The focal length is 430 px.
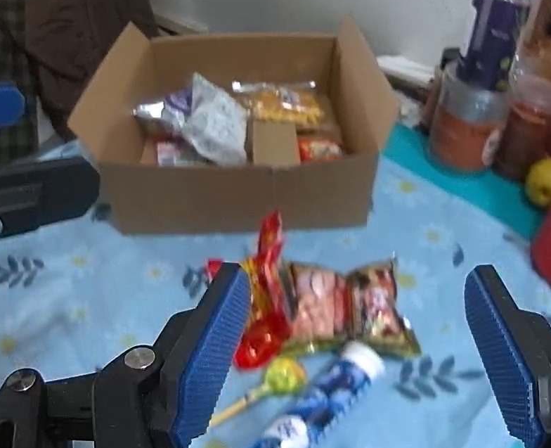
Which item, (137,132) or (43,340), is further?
(137,132)

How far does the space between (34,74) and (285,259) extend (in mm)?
726

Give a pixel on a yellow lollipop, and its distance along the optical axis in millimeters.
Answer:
(283, 374), 275 millimeters

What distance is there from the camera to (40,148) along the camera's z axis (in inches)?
32.81

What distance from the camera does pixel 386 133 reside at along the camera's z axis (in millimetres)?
328

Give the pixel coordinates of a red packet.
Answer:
[261,310]

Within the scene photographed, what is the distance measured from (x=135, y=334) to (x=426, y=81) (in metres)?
0.492

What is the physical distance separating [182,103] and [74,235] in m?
0.181

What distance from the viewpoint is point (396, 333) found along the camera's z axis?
28.5cm

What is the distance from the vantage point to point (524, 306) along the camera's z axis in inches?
12.47

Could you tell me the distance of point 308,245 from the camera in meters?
0.381

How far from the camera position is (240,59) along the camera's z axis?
0.506m

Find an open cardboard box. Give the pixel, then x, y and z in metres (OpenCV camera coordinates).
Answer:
(240,196), at (-0.028, -0.022, 0.350)

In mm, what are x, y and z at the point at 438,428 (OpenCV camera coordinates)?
(102, 143, 257)

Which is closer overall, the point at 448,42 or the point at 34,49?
the point at 448,42

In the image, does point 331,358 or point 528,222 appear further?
point 528,222

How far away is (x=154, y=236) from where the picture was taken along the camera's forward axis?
38.7 cm

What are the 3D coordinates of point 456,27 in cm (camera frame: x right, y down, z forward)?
(26.0, -28.6, 54.5)

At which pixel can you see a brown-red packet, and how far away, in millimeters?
(347, 303), 301 millimeters

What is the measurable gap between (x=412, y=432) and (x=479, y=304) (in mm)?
205

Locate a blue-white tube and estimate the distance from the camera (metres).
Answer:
(290, 434), 0.238 metres

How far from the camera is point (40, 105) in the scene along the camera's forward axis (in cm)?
82.1
